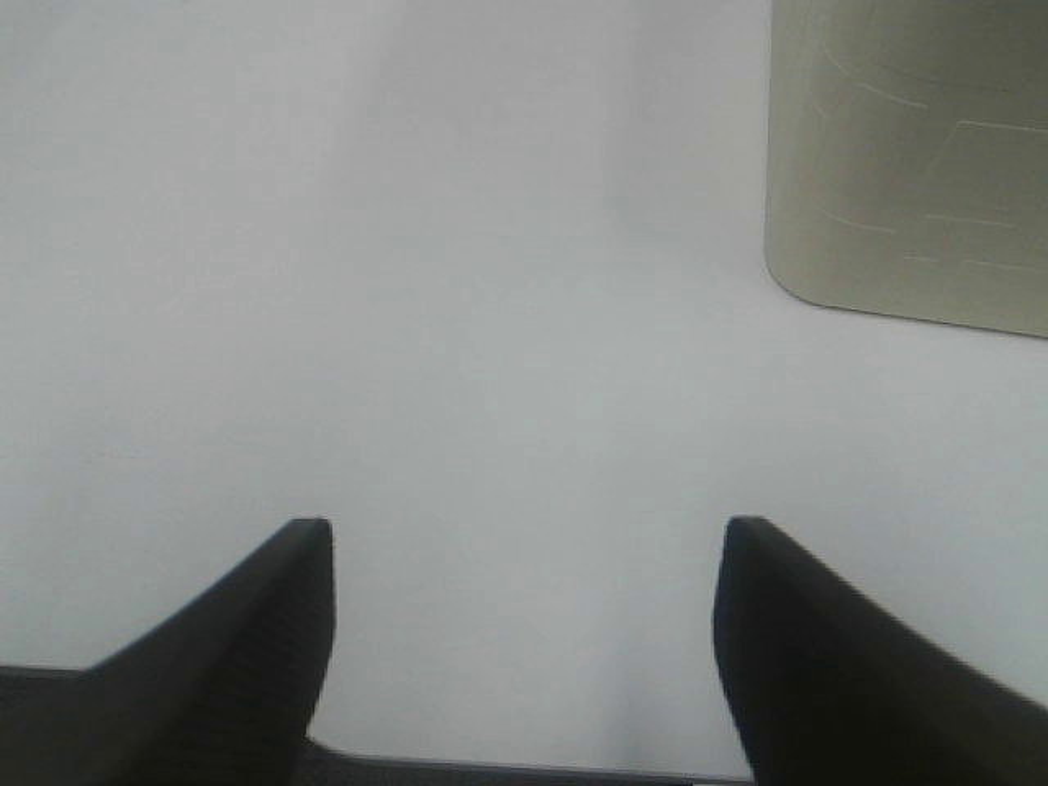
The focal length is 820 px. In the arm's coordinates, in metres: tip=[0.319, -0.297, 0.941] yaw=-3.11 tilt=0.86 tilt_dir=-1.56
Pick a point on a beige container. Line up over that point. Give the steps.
Beige container: pixel (909, 156)
Spot straight below the gripper: (500, 718)
Error right in the picture ≈ 0.158 m
Error up in the picture ≈ 0.195 m
Picture right, in the arm's axes = (cos(yaw), sin(yaw)) = (cos(-3.11), sin(-3.11)) = (-1.000, -0.032)
Picture up, in the arm's axes = (-sin(yaw), cos(yaw)) = (0.032, -1.000)
Move = error right × picture right + error up × picture up = 0.158 × (-1.000, -0.032) + 0.195 × (0.032, -1.000) = (-0.152, -0.200) m
Goal = tip + move = (0.319, -0.297) + (-0.152, -0.200) = (0.167, -0.497) m
Length of the move = √((-0.152)² + (-0.200)²) = 0.251 m
Lined up before the move (within 0.02 m)? 0.251 ≥ 0.02, so no
